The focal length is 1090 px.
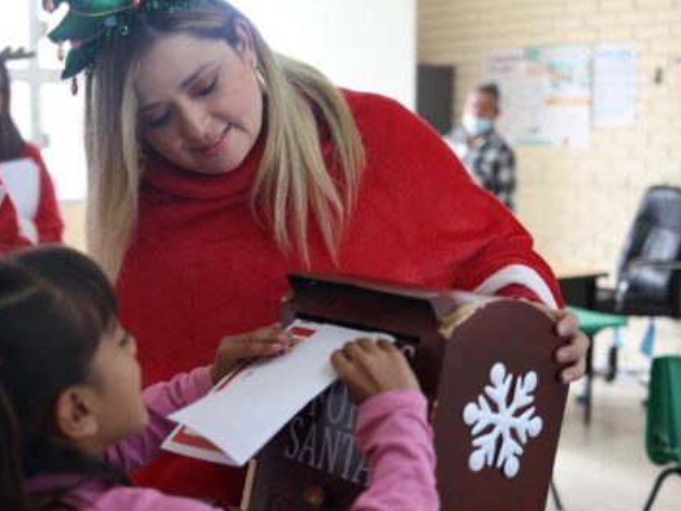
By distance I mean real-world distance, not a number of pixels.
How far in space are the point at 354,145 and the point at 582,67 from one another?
4.96 meters

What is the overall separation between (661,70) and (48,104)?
3.36m

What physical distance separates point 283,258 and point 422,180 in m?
0.24

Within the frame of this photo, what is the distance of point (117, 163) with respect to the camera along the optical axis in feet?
4.89

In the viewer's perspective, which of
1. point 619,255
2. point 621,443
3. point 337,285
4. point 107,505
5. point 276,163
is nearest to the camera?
point 107,505

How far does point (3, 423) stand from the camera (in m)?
0.96

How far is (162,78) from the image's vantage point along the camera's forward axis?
1.39m

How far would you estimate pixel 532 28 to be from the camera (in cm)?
651

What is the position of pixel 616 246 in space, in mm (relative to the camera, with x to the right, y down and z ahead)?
(1543, -51, 6184)

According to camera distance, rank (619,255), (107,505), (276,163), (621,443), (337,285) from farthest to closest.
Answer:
(619,255), (621,443), (276,163), (337,285), (107,505)

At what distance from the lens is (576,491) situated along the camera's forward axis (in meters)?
4.15

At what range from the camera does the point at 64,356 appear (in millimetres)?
984

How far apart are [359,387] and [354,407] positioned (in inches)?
2.4

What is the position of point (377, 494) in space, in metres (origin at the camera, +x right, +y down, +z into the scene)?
(0.03, 0.21, 0.98)

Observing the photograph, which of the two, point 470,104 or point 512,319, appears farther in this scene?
point 470,104

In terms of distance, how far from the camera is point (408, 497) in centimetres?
97

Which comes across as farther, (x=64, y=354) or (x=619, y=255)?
(x=619, y=255)

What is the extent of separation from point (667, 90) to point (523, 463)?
5.00 metres

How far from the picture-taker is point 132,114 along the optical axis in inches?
56.0

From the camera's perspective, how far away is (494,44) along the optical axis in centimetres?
678

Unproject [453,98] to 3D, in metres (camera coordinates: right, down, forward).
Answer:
(0.73, -1.01, 7.08)

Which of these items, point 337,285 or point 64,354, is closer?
point 64,354

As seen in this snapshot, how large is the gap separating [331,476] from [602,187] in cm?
533
